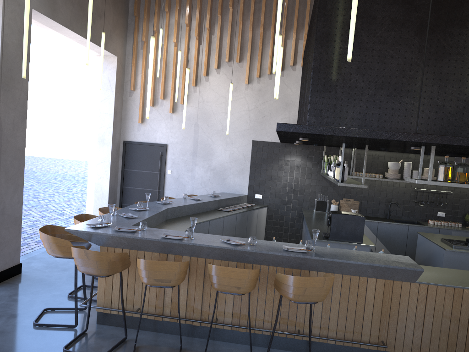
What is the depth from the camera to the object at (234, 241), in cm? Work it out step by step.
Edge pixels: (220, 239), (245, 243)
Actual span across the view ≈ 26.8 cm
Span in the image = √((245 − 220)² + (243 − 239)²) = 25 px
Focal length ≈ 410 px
Depth = focal length × actual span ÷ span in the image = 410 × 26.8 ÷ 25 = 439.5 cm
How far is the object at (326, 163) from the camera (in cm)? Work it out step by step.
Edge pixels: (326, 155), (326, 173)
Actual span across the view ≈ 36.5 cm
Span in the image = 173 − 155 = 18 px
Depth = focal length × actual span ÷ span in the image = 410 × 36.5 ÷ 18 = 831.4 cm
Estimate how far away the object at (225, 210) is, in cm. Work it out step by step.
Edge pixels: (218, 209), (232, 210)
Actual span across the view ≈ 27.0 cm
Span in the image = √((232 − 218)² + (210 − 209)²) = 14 px
Depth = focal length × actual span ÷ span in the image = 410 × 27.0 ÷ 14 = 790.7 cm
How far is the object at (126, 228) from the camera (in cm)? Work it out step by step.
Edge pixels: (114, 228), (140, 230)
Actual span across the view ≈ 29.0 cm
Span in the image = √((140 − 114)² + (230 − 228)²) = 26 px
Depth = focal length × actual span ÷ span in the image = 410 × 29.0 ÷ 26 = 457.3 cm
